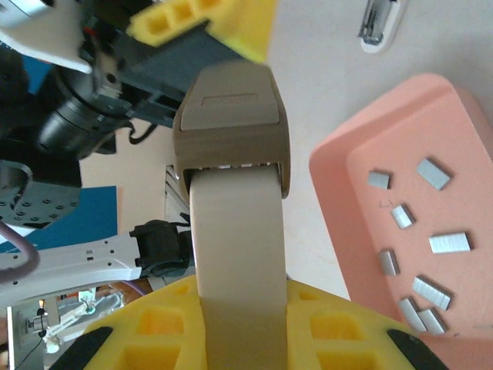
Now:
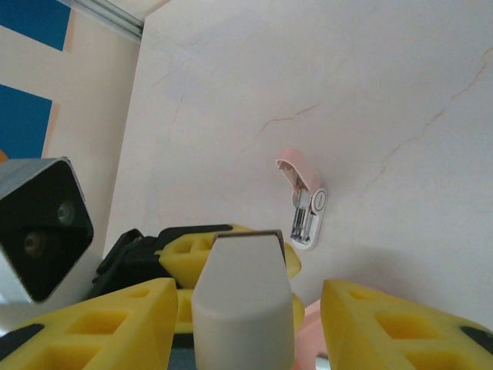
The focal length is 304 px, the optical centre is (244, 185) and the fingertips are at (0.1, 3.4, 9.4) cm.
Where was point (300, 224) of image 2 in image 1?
[374, 20]
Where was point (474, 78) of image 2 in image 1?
out of view
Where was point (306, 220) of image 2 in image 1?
[384, 13]
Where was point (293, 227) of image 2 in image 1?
[362, 24]
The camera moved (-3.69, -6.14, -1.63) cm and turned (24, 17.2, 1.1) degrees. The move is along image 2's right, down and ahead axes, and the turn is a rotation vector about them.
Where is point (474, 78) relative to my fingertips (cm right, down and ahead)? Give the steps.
In image 1: out of view, so can't triangulate
Estimated depth ≈ 24.1 cm
Right of the camera ≈ 18.5 cm
Down from the camera ≈ -8.6 cm
Offset = (right, down, depth) - fingertips = (18.5, -8.6, 24.1) - (0.1, 3.4, 9.4) = (18.4, -12.0, 14.7) cm
Between the fingers? no
